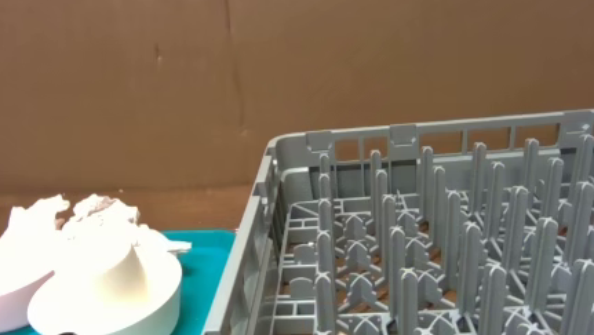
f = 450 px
> depth from camera for the spot at pixel column 425, row 18
Use cm. Answer in a sentence.
Along the camera's viewing axis, the spot at pixel column 425, row 18 is 54.8 cm out.
> What is the Euclidean distance between the spot at pixel column 152, row 332 and the spot at pixel column 569, row 302 (cm)? Answer in a sentence.
The direct distance between the spot at pixel column 152, row 332 and the spot at pixel column 569, row 302 works out to 29.1 cm.
> Of the two, the spot at pixel column 492, row 106 and the spot at pixel column 152, row 332, which is closest to the camera? Answer in a sentence.
Between the spot at pixel column 492, row 106 and the spot at pixel column 152, row 332, the one closer to the camera is the spot at pixel column 152, row 332.
